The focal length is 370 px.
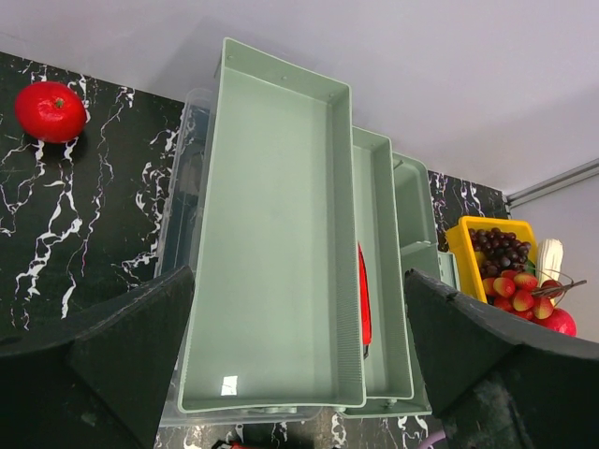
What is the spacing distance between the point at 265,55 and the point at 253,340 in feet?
1.040

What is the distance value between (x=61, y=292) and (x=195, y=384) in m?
0.258

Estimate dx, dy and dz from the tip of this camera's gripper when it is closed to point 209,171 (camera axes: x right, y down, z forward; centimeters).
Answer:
(-8.4, -7.2, 19.2)

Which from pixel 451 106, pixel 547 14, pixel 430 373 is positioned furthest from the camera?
pixel 451 106

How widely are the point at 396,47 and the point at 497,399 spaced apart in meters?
0.538

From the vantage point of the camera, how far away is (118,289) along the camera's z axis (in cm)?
48.2

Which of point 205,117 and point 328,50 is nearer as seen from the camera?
point 328,50

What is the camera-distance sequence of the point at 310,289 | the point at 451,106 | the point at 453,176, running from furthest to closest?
the point at 453,176 > the point at 451,106 > the point at 310,289

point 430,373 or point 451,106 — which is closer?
point 430,373

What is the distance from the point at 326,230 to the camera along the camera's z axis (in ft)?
1.402

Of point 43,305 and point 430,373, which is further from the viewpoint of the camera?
point 43,305

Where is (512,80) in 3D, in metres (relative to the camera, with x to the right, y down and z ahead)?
(0.344, -0.240, 0.588)

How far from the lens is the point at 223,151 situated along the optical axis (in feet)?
1.296

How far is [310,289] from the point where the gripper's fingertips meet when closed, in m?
0.249

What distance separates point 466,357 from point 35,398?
3.68 inches

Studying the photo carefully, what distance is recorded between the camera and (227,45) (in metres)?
0.408

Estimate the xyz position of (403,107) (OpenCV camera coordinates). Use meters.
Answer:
(0.183, -0.215, 0.645)

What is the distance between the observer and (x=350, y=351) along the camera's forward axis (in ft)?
1.199

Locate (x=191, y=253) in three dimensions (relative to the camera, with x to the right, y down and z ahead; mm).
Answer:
(-97, 23, 323)

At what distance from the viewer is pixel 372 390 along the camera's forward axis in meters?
0.458

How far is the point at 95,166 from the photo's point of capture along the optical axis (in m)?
0.520

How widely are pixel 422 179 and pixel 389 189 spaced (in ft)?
0.548

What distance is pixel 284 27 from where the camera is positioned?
483mm

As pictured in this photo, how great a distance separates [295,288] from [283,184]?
0.119m

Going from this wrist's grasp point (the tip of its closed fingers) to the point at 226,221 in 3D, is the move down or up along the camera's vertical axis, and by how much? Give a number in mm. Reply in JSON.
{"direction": "up", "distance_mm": 26}

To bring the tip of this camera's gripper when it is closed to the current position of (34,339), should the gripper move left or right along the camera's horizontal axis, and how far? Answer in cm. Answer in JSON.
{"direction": "left", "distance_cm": 5.3}

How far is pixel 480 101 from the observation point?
63.5 cm
